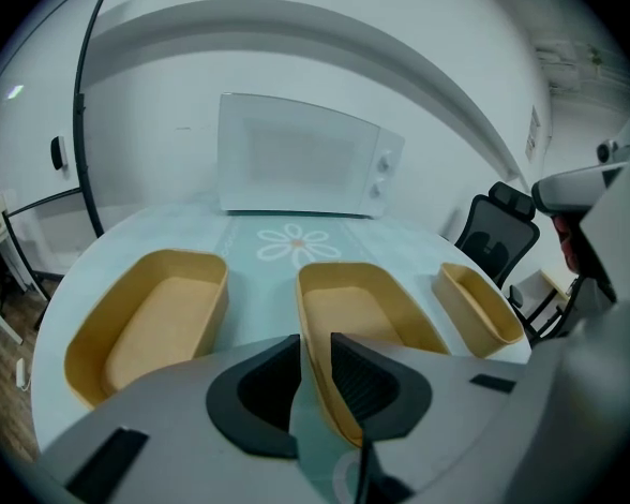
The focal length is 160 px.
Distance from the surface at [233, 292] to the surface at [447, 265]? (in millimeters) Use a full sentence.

The surface at [233, 292] lies at a distance from the surface at [447, 265] of about 339 millimeters.

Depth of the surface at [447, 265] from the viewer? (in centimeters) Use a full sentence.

From where the picture was taken, the surface at [447, 265] is about 24.0 centimeters away.

